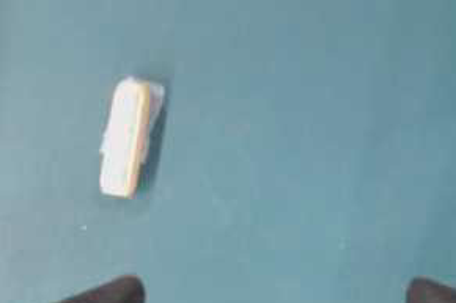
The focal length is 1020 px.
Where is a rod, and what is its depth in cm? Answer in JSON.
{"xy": [129, 137], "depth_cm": 20.9}
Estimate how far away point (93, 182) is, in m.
0.21
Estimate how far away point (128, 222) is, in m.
0.22
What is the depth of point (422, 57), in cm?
21.2
